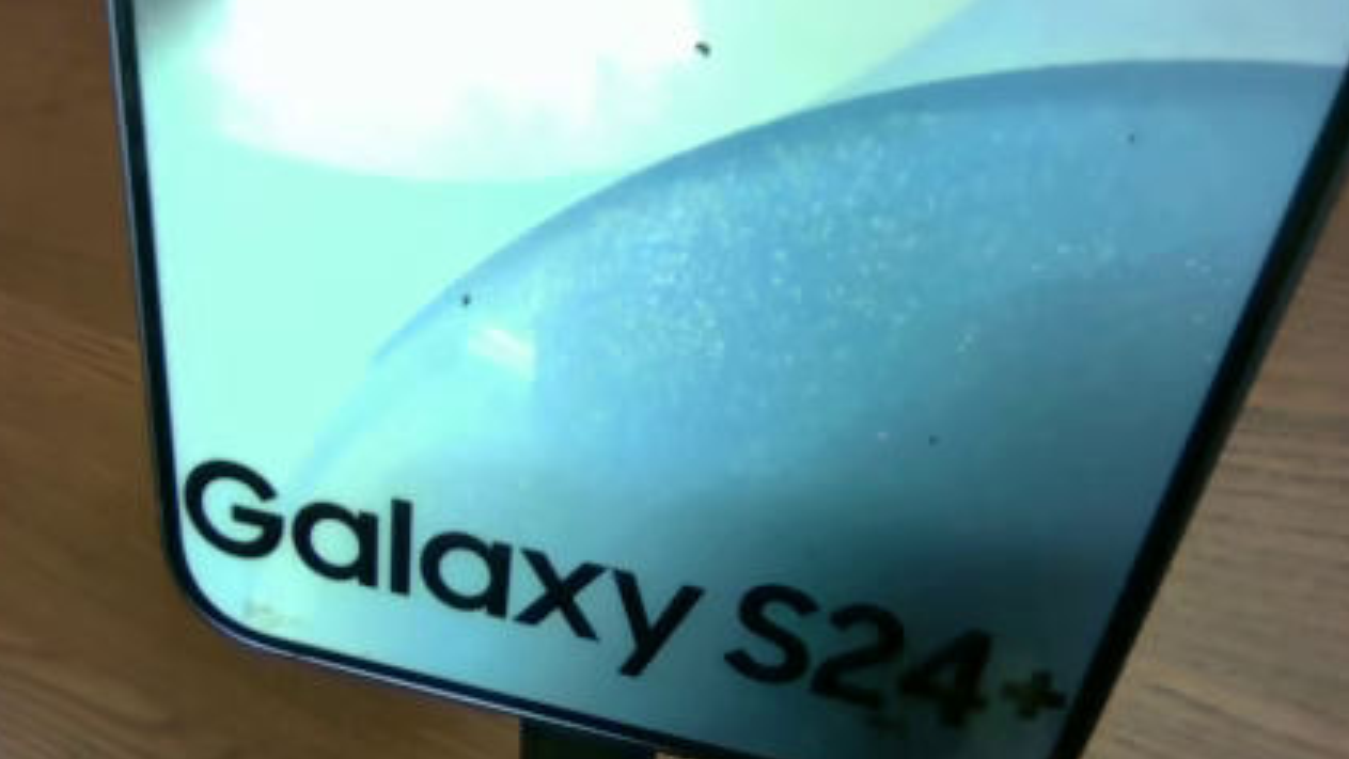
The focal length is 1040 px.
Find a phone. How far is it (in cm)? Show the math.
Position in the image: (719, 244)
Edges: (148, 368), (1254, 368)
Size in pixels = 1254 - 148 = 1106 px
Actual size ~ 7.6 cm
Depth = focal length * actual size / size in pixels = 1040 * 7.6 / 1106 = 7.1 cm
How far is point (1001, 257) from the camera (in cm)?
6.3
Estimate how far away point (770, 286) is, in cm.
6.6
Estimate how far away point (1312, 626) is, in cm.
34.6
